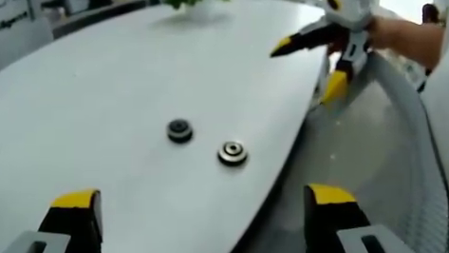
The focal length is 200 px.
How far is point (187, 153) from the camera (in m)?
0.304
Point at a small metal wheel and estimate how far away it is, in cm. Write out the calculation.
Pixel: (233, 155)
Edges: (217, 153), (247, 153)
Span in pixels = 247 - 217 = 30 px
Real span ≈ 4.3 cm
Depth = focal length × real span / span in pixels = 200 × 4.3 / 30 = 28.7 cm
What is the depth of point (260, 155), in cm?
29.5
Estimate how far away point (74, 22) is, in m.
2.091
